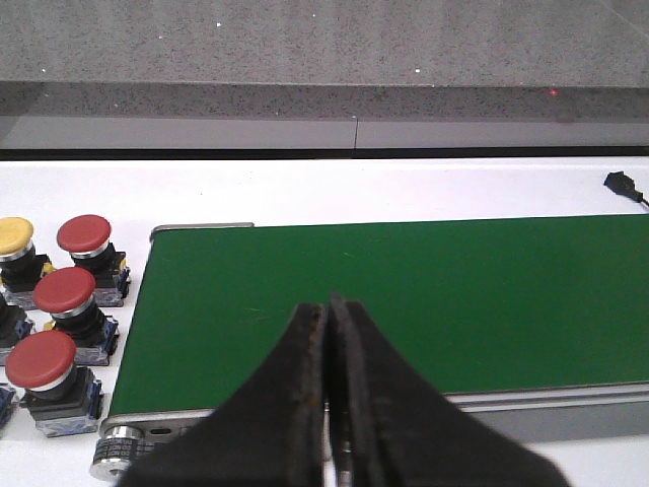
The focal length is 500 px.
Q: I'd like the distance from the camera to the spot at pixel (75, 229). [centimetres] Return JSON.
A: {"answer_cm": 37.5}
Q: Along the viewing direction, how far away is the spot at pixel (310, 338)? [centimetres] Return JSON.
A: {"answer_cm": 9.7}
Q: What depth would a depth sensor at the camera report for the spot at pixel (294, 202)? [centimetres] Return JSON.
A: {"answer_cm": 52.1}
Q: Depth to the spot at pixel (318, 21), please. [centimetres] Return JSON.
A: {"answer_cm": 63.6}
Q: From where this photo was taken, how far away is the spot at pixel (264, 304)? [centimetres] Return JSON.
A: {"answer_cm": 33.7}
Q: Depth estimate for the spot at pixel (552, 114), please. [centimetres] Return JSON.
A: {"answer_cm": 55.0}
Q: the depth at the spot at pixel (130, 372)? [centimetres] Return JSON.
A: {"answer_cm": 29.8}
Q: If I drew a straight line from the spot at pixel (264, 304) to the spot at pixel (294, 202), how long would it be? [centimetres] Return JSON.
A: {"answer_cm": 20.0}
